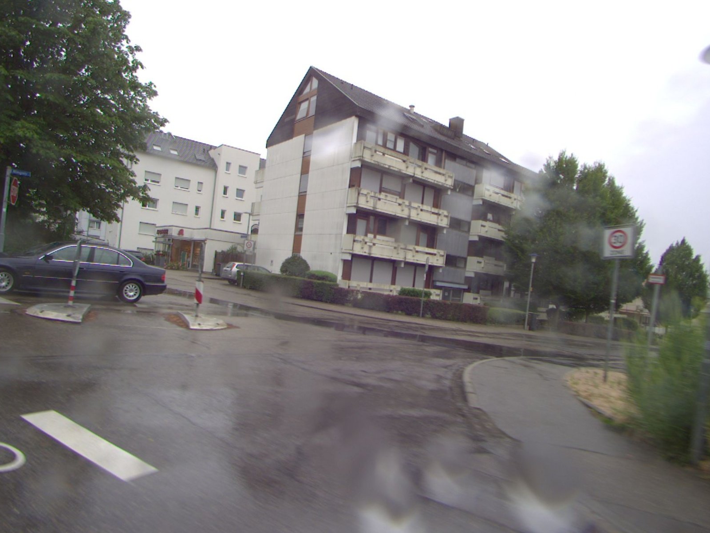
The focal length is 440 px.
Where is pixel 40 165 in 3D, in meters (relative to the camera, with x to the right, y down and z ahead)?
(-12.53, -3.85, 17.50)

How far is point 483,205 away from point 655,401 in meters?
31.5

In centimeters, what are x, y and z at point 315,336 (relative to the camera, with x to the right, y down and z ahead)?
(-96, 164, 1061)

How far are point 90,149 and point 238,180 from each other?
37963 mm

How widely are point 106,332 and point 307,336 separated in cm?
428

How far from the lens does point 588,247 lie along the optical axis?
28215 millimetres

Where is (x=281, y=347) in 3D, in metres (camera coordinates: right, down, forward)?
(-1.43, 1.51, 8.49)

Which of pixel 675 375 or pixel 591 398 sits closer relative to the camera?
pixel 675 375

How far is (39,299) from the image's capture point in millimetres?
10174

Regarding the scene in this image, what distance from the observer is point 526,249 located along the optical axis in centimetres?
2964

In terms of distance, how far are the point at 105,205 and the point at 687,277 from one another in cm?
5331

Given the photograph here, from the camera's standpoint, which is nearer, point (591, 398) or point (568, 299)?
point (591, 398)

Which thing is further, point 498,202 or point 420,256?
point 498,202

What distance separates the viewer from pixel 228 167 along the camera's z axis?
55078mm

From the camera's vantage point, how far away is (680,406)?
451cm

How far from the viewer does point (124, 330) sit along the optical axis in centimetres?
792

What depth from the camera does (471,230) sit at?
3410 centimetres

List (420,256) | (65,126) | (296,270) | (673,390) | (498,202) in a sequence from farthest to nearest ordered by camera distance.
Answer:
(498,202) > (420,256) > (296,270) > (65,126) > (673,390)

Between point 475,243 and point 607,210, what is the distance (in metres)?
9.16

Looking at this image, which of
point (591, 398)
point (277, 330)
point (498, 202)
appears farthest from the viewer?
point (498, 202)

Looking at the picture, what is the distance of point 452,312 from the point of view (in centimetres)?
2227

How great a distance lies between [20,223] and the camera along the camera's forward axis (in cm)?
1928

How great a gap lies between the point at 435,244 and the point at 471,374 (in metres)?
24.6
